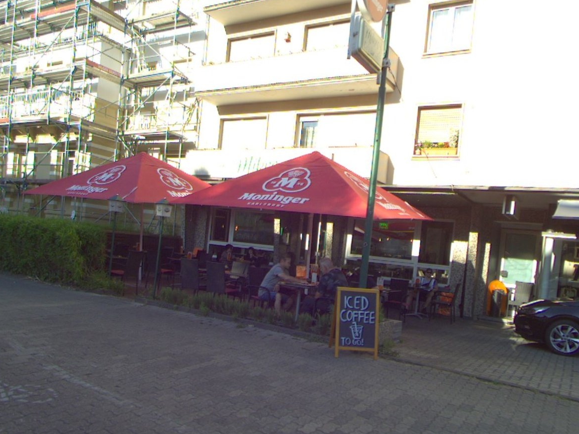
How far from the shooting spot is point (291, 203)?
26.8 ft

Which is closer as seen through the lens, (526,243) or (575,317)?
(575,317)

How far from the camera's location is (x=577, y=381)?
21.3 ft

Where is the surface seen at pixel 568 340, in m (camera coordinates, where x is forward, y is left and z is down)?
(8.66, -4.94, 2.12)

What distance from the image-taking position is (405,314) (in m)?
12.0

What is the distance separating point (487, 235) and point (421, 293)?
7.26 ft

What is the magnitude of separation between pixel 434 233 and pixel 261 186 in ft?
35.9

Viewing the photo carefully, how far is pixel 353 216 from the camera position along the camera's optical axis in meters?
7.43

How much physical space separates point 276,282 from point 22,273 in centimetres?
603

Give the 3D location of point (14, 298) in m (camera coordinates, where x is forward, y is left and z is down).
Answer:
(8.29, 4.76, 1.34)

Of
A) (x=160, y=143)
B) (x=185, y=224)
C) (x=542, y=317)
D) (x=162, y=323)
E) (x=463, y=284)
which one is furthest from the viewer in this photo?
(x=160, y=143)

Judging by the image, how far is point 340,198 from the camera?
316 inches

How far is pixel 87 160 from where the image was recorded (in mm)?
19030

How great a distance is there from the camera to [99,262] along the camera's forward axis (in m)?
9.91

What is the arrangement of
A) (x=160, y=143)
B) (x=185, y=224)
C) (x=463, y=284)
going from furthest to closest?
(x=160, y=143)
(x=185, y=224)
(x=463, y=284)

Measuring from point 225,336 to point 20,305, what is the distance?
3.45 metres

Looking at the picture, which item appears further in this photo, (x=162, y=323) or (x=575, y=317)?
(x=575, y=317)

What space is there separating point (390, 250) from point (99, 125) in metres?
13.5

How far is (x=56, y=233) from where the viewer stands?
960 cm

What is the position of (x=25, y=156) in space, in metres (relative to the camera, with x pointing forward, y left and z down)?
(18.90, 10.16, -2.23)

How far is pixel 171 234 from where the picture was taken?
720 inches

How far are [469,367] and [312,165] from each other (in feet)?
14.6

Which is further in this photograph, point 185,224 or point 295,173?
point 185,224
